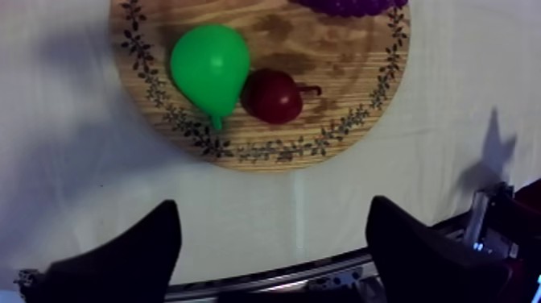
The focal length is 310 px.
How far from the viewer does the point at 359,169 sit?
36.6cm

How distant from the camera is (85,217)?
0.982 feet

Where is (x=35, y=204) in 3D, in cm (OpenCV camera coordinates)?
(-27.0, 5.8, 27.9)

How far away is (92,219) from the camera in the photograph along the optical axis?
0.302 meters

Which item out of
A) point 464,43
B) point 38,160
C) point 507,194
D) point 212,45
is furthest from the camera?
point 507,194

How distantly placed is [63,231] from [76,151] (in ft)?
0.330

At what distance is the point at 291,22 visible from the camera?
0.302 meters

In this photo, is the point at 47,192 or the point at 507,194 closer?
the point at 47,192

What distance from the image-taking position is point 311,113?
0.330m

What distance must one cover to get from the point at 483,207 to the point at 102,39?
57.8 cm

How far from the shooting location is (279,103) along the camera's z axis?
0.281 meters

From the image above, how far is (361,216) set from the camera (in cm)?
38.4

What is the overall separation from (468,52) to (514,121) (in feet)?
0.603

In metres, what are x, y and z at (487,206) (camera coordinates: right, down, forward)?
(0.360, 0.087, 0.417)

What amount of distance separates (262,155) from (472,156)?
0.338 m

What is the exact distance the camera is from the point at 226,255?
35.1cm

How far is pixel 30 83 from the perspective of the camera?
0.810ft

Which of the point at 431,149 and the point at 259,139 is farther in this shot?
the point at 431,149

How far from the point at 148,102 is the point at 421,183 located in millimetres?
360

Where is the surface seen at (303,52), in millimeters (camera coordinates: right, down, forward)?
(35, -106, 313)

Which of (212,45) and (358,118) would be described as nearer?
(212,45)

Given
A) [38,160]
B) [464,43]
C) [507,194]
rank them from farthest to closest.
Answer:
[507,194] > [464,43] > [38,160]

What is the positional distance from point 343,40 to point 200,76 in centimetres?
16.8
